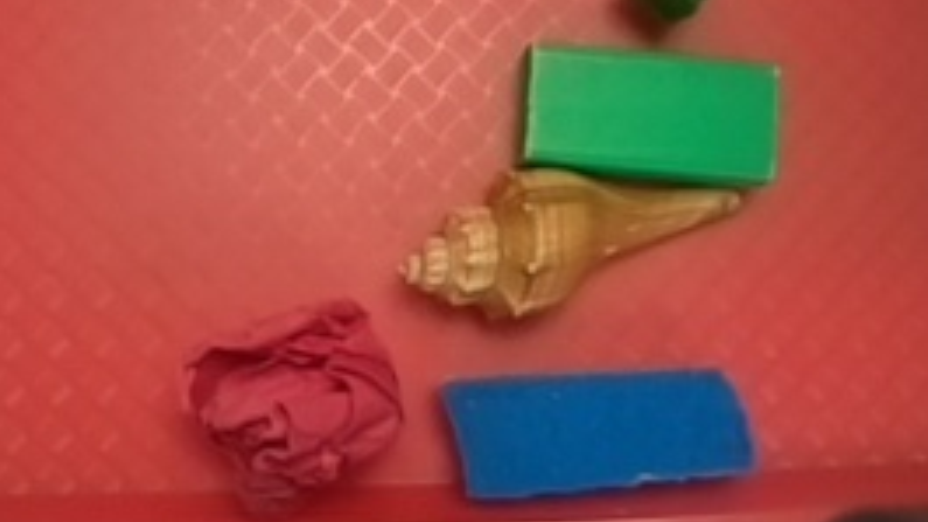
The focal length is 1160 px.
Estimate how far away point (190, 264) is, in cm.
28.5
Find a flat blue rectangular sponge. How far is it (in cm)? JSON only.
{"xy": [597, 436], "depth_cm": 27.3}
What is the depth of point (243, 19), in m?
0.289
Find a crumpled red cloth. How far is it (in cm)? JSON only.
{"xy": [295, 397], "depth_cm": 26.5}
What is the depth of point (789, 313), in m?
0.288
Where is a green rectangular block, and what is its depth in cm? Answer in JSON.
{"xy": [653, 110], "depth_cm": 27.3}
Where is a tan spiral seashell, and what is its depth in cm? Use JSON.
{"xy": [551, 253], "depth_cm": 26.8}
